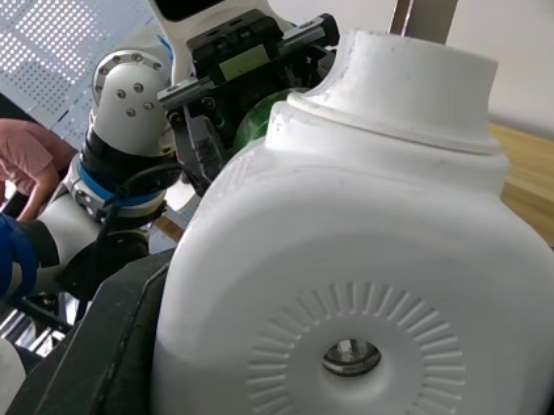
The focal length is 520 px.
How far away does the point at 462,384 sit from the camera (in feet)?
0.227

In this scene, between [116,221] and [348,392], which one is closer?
[348,392]

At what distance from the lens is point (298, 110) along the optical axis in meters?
0.072

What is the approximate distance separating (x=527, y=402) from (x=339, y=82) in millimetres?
51

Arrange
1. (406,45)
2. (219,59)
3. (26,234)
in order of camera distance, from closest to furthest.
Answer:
(406,45) < (219,59) < (26,234)

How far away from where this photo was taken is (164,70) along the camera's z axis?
30.3 centimetres

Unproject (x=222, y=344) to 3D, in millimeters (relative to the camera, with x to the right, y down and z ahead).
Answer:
(-7, 18, 68)

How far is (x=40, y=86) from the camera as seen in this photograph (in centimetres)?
131.4

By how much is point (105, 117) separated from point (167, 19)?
12.6cm

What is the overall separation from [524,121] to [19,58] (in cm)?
121.6

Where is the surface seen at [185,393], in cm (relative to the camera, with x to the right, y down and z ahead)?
(-1.2, 2.5, 7.0)

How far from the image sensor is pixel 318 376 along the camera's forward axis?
72mm

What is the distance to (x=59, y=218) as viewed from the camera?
0.355 m

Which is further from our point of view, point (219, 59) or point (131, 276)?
point (219, 59)

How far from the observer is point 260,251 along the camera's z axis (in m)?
0.065

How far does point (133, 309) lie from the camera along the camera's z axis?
0.073 m

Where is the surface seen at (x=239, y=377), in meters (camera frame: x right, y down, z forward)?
(-0.005, 0.023, 0.070)

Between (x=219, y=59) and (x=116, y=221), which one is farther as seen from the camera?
(x=116, y=221)

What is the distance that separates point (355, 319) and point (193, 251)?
2.3 centimetres

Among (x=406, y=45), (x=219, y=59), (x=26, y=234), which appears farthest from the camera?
(x=26, y=234)

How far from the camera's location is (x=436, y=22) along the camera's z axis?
0.076m

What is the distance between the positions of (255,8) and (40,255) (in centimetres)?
22.8

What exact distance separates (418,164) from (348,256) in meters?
0.015
